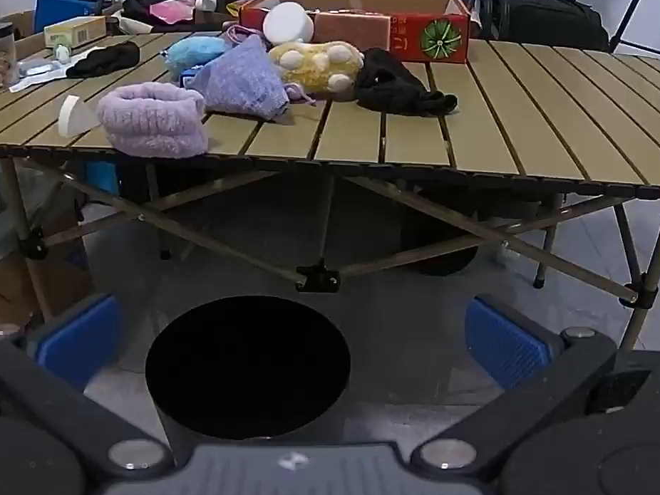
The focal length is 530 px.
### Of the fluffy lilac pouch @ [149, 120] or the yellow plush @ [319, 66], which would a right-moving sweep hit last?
The yellow plush

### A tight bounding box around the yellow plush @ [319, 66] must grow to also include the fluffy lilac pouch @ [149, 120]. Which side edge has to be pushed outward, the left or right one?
Left

